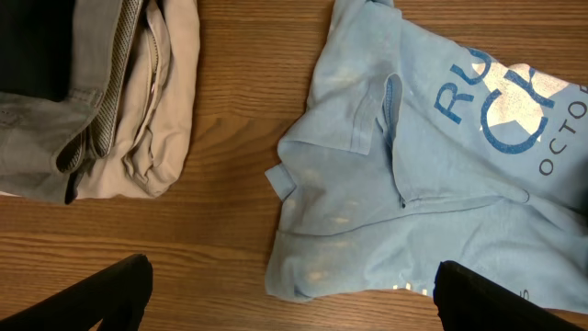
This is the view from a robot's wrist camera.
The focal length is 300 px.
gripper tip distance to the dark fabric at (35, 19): 201 millimeters
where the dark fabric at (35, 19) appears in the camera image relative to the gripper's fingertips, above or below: above
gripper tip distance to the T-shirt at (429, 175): 196 millimeters
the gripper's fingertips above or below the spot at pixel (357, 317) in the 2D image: above
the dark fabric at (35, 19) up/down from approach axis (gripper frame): up by 73 millimeters
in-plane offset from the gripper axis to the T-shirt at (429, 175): right by 114 millimeters; down by 46 millimeters
